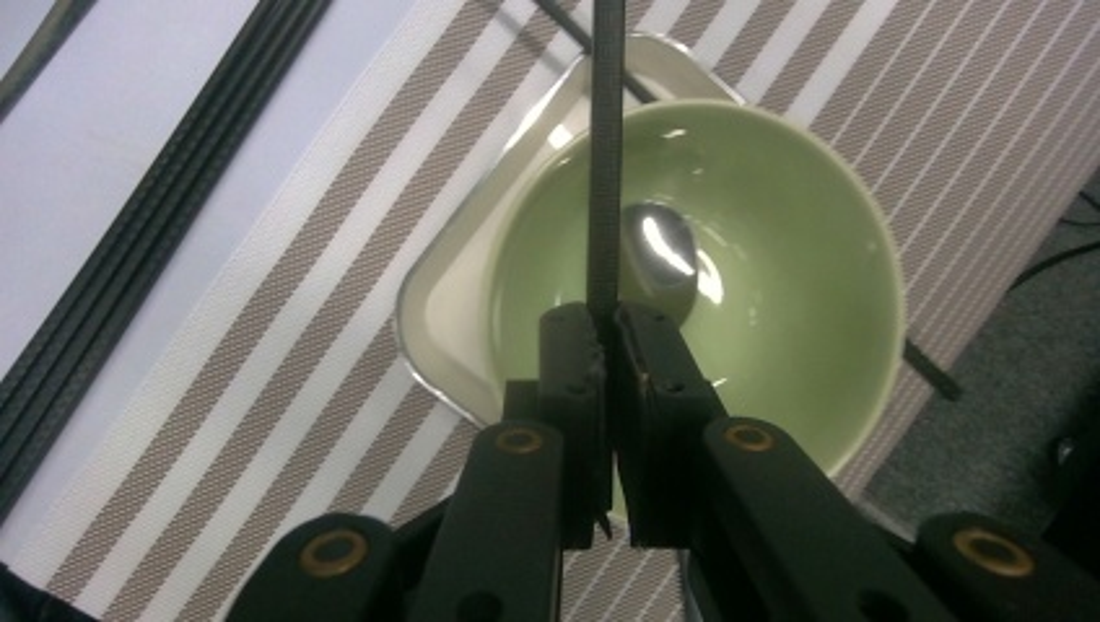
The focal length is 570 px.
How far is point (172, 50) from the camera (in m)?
0.201
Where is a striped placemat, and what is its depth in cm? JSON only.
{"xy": [281, 426], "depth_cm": 21.3}
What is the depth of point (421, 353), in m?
0.214
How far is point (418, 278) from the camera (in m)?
0.214
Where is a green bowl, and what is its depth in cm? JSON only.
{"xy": [792, 330], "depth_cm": 19.9}
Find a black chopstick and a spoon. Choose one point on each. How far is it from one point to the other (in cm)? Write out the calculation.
Black chopstick: at (50, 377), depth ~ 20.3 cm
Spoon: at (657, 270), depth ~ 19.1 cm
Gap across the image ~ 22.1 cm
Depth gap = 20.3 - 19.1 = 1.2 cm
Total distance = sqrt(gap across the image**2 + depth gap**2) = sqrt(22.1**2 + 1.2**2) = 22.1 cm
